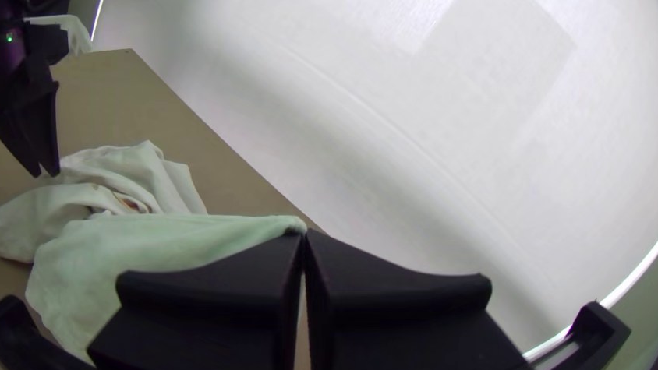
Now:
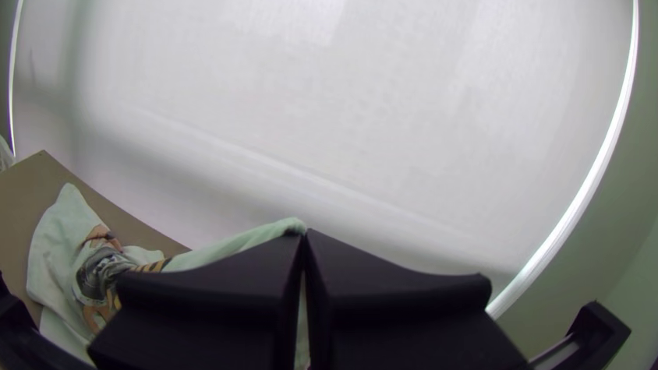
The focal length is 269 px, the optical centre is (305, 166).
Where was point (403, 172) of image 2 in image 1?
[528, 184]
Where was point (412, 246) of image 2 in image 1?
[503, 264]
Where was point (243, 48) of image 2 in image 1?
[422, 6]
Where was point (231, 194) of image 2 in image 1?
[354, 151]
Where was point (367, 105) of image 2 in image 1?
[522, 106]
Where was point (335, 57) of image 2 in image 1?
[507, 49]
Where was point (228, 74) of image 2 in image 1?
[398, 24]
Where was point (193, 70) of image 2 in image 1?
[359, 8]
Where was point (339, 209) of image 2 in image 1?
[459, 203]
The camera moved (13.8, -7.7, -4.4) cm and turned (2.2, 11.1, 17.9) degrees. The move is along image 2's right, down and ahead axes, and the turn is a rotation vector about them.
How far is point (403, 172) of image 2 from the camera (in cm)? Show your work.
Match in image 1: (528, 184)
Lens distortion: too large to triangulate
Estimated depth ~ 47.1 cm
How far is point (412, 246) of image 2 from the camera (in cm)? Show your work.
Match in image 1: (503, 264)
Lens distortion: too large to triangulate
Estimated depth ~ 53.3 cm
